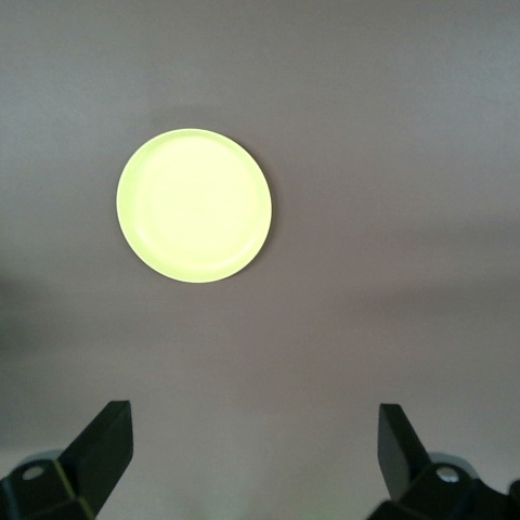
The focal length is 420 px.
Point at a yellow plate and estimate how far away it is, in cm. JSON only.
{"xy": [192, 194], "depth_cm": 50.6}
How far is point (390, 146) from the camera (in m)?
0.500
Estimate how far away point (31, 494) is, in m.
0.098
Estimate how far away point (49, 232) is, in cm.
52.2
